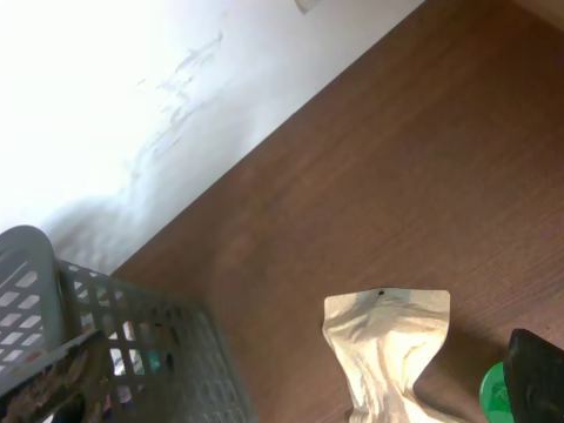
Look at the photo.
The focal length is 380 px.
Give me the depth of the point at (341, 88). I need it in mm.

588 mm or so.

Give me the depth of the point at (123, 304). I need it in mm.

410 mm or so.

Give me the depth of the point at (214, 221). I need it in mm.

630 mm or so.

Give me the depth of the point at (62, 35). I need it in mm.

394 mm or so.

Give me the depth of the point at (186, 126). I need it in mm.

544 mm or so.

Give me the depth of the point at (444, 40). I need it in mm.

524 mm or so.

